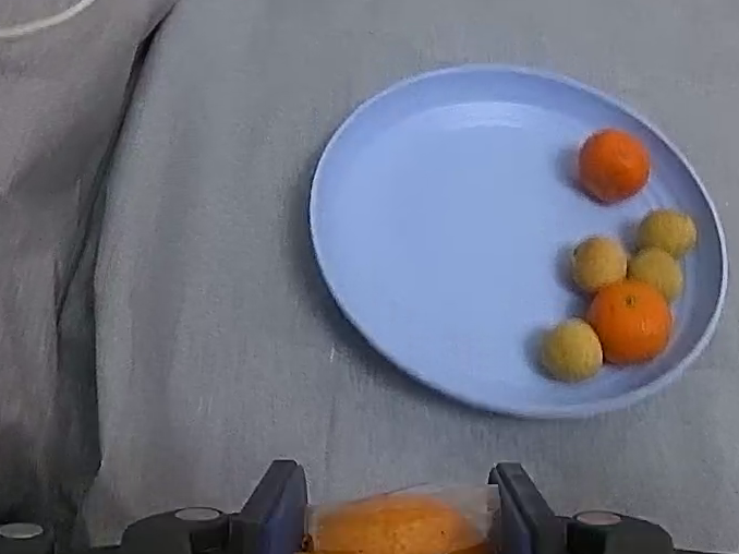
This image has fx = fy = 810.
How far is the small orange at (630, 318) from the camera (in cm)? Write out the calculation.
Physical size ≈ 3.7 cm
Edges: (614, 283), (650, 359)
Apparent size = √((650 − 614)² + (359 − 283)²) = 84 px
Depth = focal length × physical size / apparent size = 810 × 3.7 / 84 = 35.7 cm
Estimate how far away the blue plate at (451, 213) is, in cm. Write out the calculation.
Physical size ≈ 19.7 cm
Edges: (321, 159), (715, 324)
Apparent size = √((715 − 321)² + (324 − 159)²) = 427 px
Depth = focal length × physical size / apparent size = 810 × 19.7 / 427 = 37.4 cm
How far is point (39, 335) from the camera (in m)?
0.28
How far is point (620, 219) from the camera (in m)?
0.40
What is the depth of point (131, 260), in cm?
32.9
